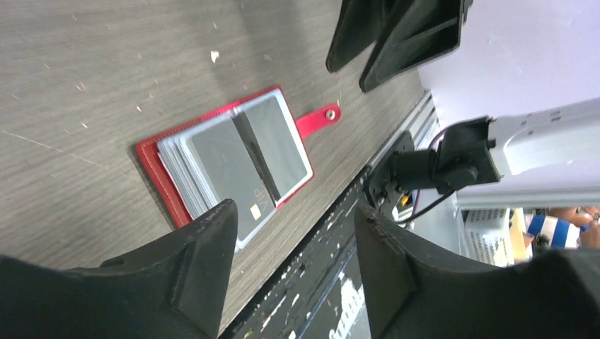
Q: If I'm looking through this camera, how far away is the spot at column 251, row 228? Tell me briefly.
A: Around 0.239 m.
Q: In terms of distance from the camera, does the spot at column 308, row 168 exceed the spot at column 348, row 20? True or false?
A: true
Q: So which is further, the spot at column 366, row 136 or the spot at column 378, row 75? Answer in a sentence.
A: I'd go with the spot at column 366, row 136.
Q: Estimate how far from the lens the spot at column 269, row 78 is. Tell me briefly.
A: About 0.300 m from the camera.
